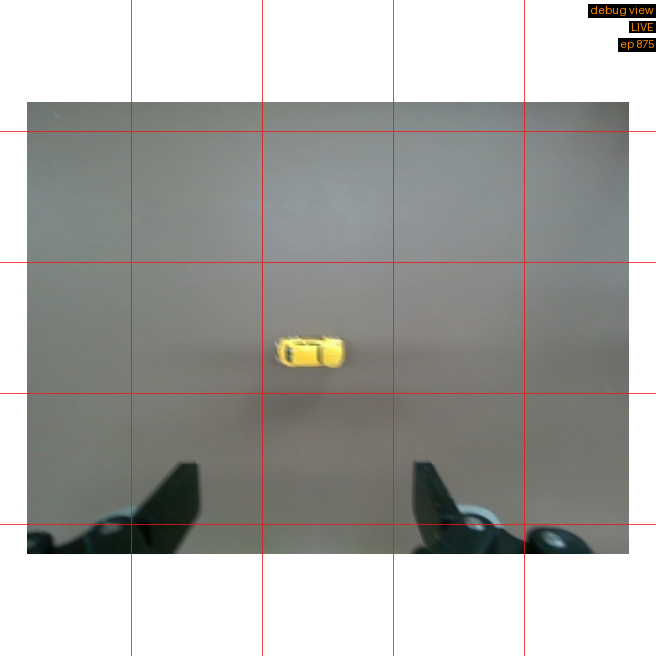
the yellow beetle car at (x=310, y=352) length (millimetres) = 110
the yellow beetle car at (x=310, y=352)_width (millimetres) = 45
